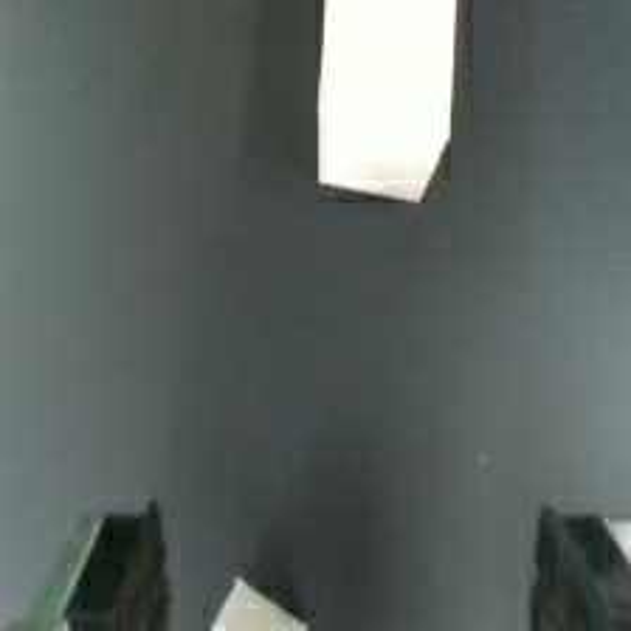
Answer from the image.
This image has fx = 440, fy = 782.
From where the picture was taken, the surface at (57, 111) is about 13.5 cm away.
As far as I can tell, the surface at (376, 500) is 12.6 cm from the camera.
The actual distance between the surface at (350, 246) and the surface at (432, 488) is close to 4.6 cm.
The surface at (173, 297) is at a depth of 13.1 cm.
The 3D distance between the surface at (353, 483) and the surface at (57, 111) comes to 10.9 cm.
